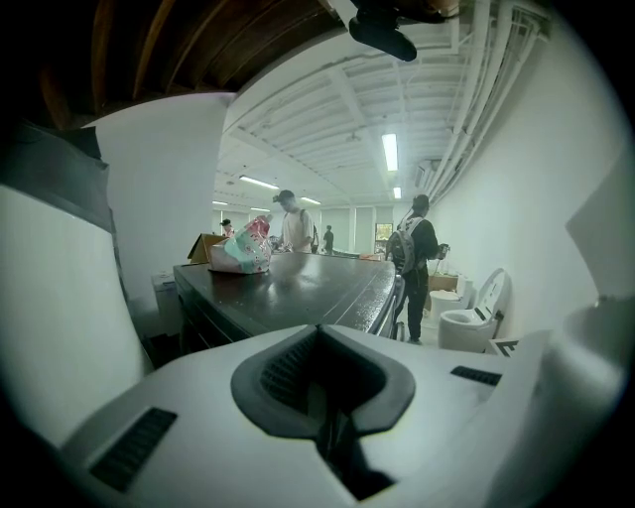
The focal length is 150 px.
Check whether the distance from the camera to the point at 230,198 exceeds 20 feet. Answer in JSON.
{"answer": false}

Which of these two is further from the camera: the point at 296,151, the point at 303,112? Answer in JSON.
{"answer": "point at 296,151"}

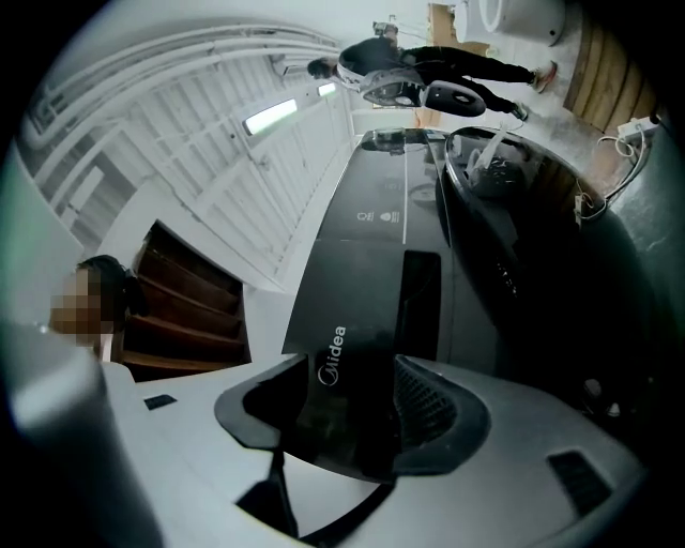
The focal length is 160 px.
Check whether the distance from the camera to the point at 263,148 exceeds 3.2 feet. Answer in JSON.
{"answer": true}

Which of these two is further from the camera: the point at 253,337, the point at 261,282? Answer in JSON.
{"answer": "point at 261,282"}

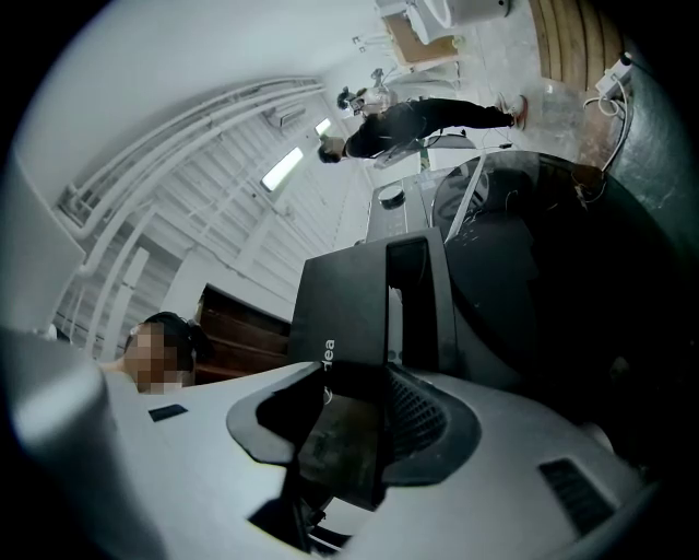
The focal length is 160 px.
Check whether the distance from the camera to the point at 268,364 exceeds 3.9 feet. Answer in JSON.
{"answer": true}

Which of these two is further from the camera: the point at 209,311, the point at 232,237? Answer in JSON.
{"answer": "point at 232,237"}

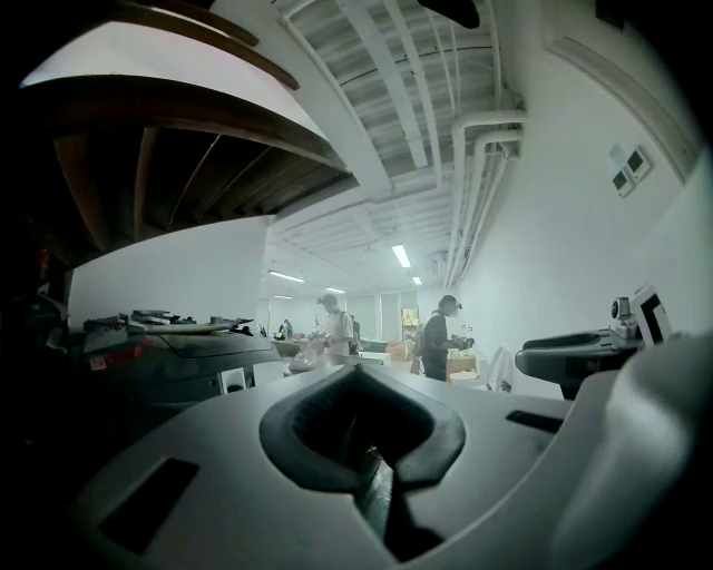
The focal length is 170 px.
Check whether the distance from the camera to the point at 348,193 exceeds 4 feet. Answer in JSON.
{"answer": true}

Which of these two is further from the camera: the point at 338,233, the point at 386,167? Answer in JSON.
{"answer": "point at 338,233"}

